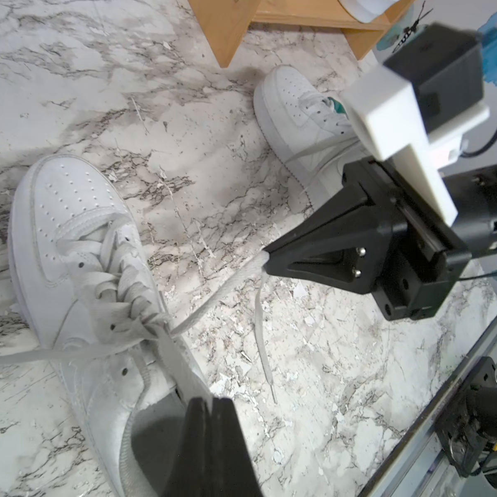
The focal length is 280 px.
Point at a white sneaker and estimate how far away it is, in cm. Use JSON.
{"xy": [83, 282], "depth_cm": 18.3}
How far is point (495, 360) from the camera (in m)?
0.484
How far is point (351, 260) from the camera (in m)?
0.189
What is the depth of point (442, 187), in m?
0.141
